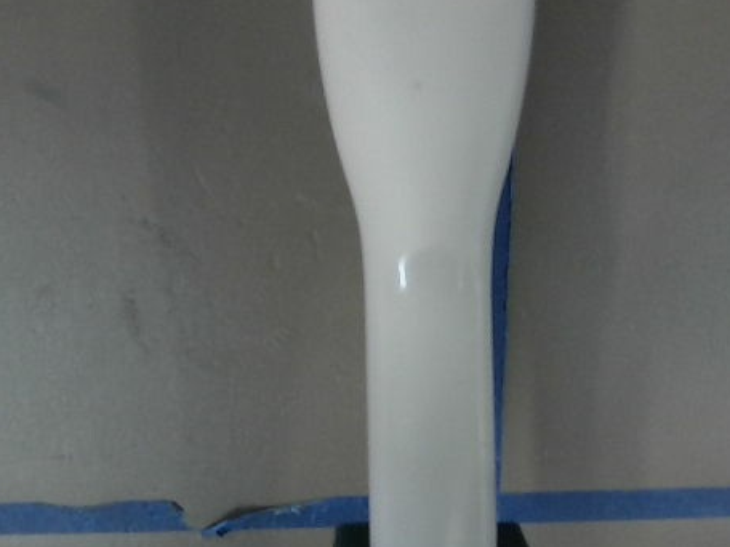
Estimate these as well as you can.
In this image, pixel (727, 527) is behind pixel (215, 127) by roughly 30 millimetres.
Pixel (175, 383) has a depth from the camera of 196 millimetres.
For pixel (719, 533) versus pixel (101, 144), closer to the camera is pixel (101, 144).
